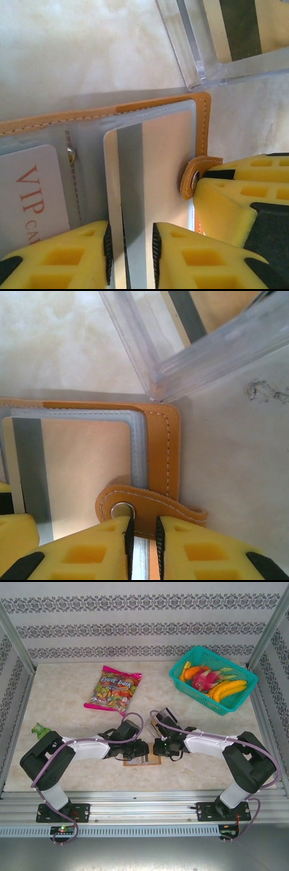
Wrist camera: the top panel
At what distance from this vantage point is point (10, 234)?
0.220ft

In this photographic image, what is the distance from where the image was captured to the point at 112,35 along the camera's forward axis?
88 mm

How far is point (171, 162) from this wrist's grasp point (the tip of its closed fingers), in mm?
34

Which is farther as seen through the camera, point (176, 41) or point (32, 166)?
point (176, 41)

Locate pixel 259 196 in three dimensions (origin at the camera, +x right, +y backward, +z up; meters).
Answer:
(0.048, -0.102, -0.022)

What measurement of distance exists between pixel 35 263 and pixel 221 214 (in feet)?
0.244

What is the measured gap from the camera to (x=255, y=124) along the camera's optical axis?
6.78 inches

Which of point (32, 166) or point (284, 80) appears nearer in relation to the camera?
point (32, 166)

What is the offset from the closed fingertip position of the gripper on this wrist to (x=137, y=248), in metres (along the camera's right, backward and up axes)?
(0.001, -0.007, -0.009)

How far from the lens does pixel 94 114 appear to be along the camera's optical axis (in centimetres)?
8.7

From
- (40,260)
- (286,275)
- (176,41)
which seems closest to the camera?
(40,260)

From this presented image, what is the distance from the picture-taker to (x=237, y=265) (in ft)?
0.201

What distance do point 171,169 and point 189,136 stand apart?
19 millimetres

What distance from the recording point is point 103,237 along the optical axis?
7.6 cm

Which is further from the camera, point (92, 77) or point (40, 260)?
point (92, 77)

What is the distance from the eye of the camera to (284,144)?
212 millimetres

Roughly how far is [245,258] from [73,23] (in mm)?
89

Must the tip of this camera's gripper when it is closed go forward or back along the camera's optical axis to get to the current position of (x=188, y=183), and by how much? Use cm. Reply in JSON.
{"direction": "forward", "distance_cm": 2.1}

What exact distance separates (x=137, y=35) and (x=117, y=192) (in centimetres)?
6.3

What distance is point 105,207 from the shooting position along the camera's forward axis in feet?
0.299

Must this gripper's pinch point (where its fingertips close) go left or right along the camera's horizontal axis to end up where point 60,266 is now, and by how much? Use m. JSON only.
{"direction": "left", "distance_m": 0.017}

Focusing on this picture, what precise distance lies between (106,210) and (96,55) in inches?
2.31

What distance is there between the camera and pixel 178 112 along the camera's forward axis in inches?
4.16

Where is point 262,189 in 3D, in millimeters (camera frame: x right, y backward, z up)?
(50, -102, -19)

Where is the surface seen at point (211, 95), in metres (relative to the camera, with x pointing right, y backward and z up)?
(0.037, -0.133, 0.027)

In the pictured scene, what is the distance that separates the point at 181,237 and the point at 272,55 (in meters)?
0.085

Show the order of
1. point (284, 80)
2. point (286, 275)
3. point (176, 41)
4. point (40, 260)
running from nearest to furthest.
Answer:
point (40, 260) < point (286, 275) < point (176, 41) < point (284, 80)
